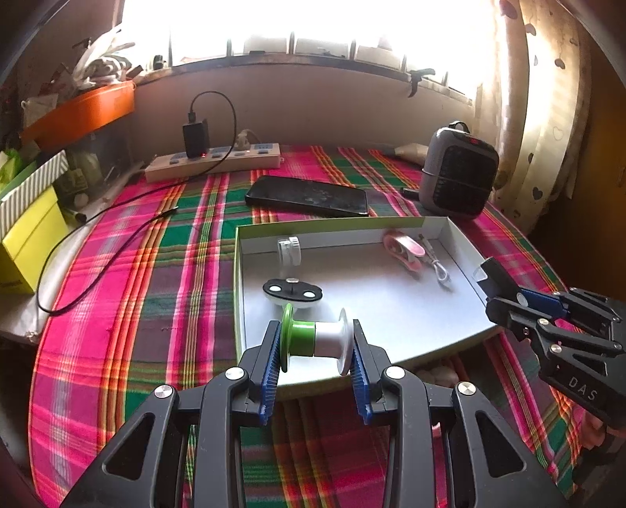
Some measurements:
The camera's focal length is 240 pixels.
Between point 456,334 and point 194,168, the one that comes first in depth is point 456,334.
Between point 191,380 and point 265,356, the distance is 100 millimeters.
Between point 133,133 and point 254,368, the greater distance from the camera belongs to point 133,133.
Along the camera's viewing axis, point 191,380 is 145 millimeters out.
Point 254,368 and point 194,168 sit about 394 millimeters from each other.
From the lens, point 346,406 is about 144 millimeters away.
